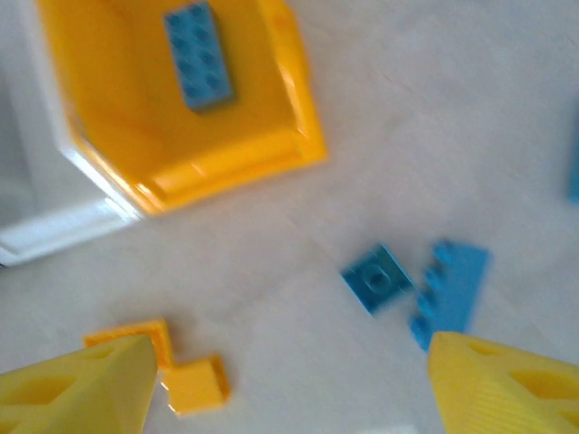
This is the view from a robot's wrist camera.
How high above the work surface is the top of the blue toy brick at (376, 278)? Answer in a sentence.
Its top is 0.9 in up.
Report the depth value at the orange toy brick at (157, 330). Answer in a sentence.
That's 9.3 in.
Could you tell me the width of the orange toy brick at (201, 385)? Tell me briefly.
About 1.6 in across.
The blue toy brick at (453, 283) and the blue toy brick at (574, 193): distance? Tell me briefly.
Straight line: 3.5 in.
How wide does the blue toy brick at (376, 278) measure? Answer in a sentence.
I'd put it at 1.2 in.
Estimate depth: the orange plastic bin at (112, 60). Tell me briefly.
Estimated at 8.6 in.
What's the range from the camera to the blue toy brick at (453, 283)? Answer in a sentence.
It's 7.4 in away.
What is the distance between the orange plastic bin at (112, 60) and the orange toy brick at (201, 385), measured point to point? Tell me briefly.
About 8.6 in, straight-line.
